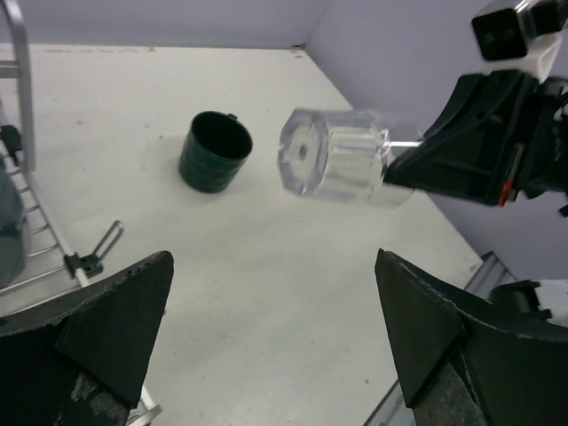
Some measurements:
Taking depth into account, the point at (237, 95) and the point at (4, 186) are 50.0 cm apart.
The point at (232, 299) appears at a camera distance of 44.0 cm.
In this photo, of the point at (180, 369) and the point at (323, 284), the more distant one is the point at (323, 284).
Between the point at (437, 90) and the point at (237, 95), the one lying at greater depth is the point at (437, 90).
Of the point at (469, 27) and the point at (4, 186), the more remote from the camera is the point at (469, 27).
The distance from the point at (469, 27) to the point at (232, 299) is 72.4 cm.
